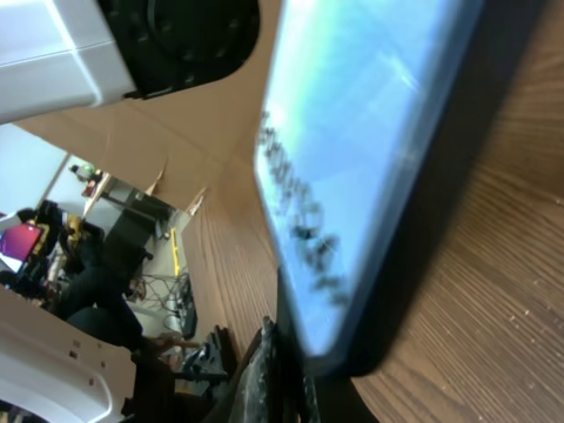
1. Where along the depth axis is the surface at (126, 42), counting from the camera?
~16.9 cm.
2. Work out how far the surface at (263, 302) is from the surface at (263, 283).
~3.1 cm.
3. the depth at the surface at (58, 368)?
~29.7 cm.
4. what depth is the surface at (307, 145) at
~6.3 cm.
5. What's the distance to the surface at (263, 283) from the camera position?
~55.3 cm.
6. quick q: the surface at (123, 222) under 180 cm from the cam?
Nope.
